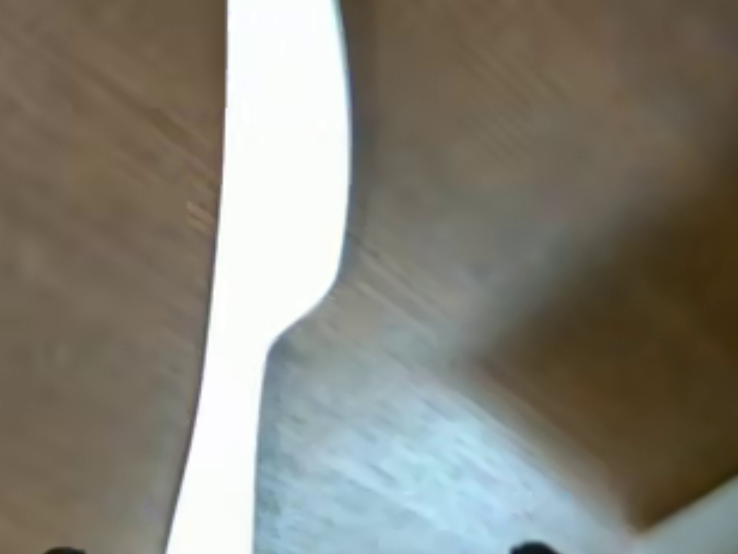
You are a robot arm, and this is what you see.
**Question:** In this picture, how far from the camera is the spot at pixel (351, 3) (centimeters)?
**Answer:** 12.2 cm

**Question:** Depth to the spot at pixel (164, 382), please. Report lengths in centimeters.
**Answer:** 15.6 cm

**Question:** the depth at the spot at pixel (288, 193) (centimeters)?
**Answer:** 13.6 cm

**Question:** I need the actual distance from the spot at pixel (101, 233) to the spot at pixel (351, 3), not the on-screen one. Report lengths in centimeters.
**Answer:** 5.9 cm

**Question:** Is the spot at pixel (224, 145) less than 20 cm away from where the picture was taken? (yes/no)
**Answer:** yes

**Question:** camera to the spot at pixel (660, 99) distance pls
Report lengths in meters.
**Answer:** 0.134 m

